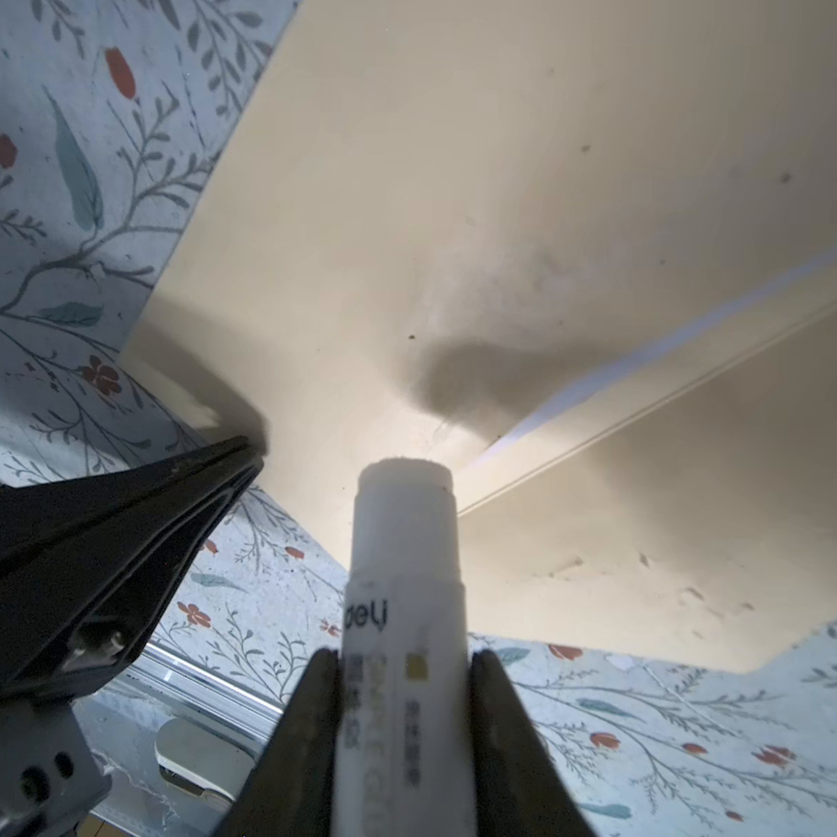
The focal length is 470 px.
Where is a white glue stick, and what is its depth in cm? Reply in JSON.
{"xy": [405, 745], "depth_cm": 7.4}
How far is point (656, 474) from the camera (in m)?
0.121
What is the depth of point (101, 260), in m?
0.139
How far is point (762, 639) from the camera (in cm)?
14.1
